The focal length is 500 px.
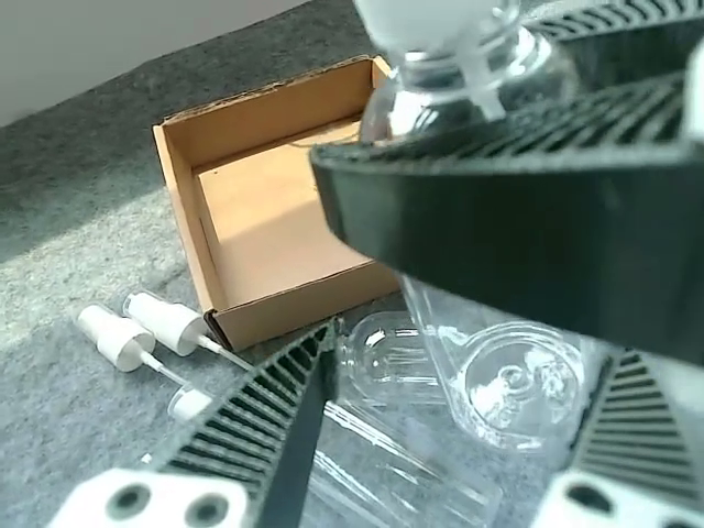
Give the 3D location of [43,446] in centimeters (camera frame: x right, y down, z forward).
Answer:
(-14.7, 8.7, 23.7)

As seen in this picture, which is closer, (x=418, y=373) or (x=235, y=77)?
(x=418, y=373)

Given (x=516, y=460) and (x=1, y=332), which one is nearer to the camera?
(x=516, y=460)

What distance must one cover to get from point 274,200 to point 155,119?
135mm

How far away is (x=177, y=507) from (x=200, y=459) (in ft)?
0.048

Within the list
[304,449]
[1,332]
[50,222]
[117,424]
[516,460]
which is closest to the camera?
[304,449]

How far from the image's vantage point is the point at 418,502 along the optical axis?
21.1cm

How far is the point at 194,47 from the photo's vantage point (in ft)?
1.405

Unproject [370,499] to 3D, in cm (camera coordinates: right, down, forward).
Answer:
(0.8, 10.1, 21.3)

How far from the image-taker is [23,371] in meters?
0.261

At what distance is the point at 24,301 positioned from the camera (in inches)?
11.29

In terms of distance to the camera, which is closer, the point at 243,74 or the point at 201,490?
the point at 201,490

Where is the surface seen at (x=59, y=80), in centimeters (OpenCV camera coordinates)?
(-22.8, -14.2, 38.9)

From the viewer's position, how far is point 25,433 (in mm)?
241

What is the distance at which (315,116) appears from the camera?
1.121 ft

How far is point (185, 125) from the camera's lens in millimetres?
318

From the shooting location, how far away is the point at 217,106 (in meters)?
0.319

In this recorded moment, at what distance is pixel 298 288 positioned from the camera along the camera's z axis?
0.786 feet

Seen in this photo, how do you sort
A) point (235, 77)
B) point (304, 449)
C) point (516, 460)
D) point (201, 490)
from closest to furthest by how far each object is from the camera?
point (201, 490)
point (304, 449)
point (516, 460)
point (235, 77)

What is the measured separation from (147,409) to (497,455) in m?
0.166

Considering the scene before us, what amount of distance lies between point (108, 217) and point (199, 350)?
0.123 meters

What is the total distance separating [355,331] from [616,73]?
192mm

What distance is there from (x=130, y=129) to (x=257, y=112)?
0.112m
